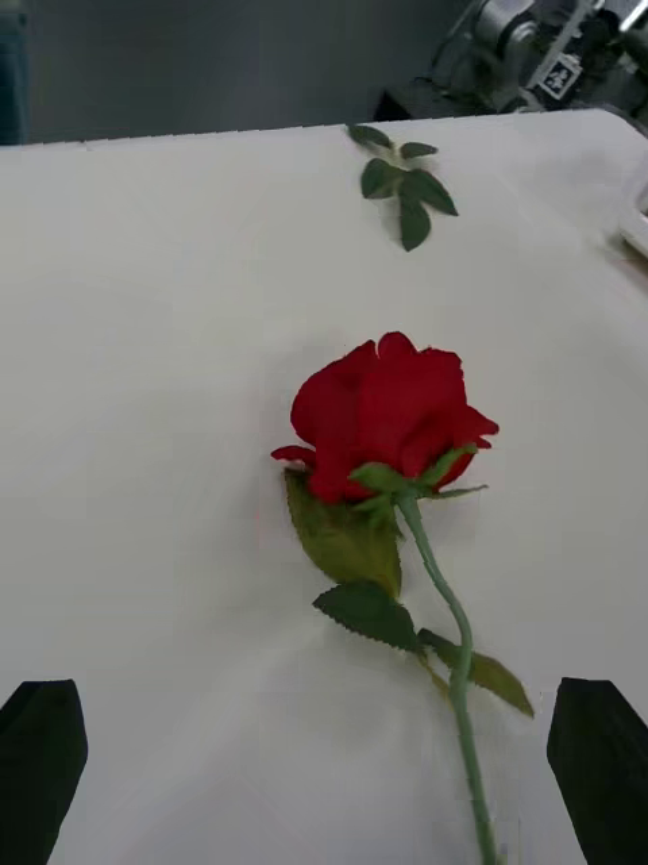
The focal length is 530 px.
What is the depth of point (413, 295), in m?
0.39
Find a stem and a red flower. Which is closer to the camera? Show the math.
Stem: at (459, 677), depth: about 23.8 cm
Red flower: at (401, 407), depth: about 21.3 cm
Comparison: 21.3 < 23.8
Closer: red flower
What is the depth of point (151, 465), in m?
0.24
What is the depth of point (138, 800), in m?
0.18
